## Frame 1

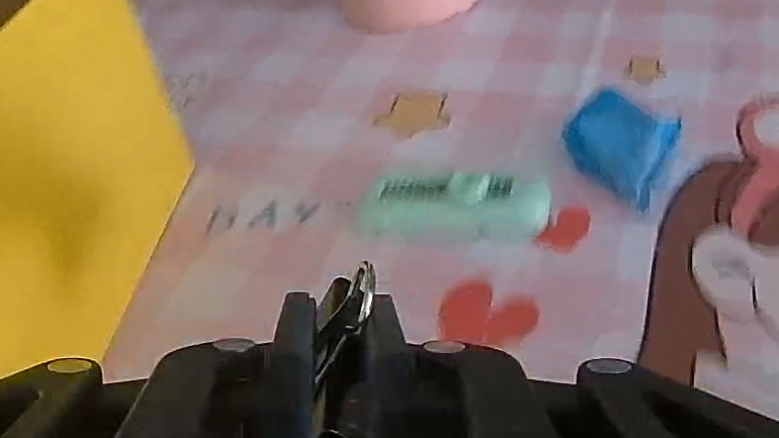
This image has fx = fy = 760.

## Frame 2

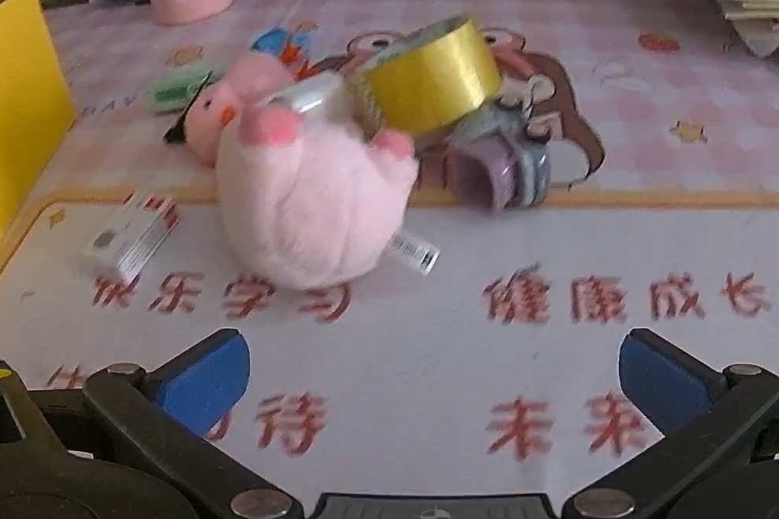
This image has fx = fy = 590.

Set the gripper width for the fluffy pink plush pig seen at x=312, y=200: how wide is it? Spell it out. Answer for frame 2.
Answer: Eight centimetres
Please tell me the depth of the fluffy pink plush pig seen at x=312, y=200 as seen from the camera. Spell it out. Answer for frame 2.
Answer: Twenty-two centimetres
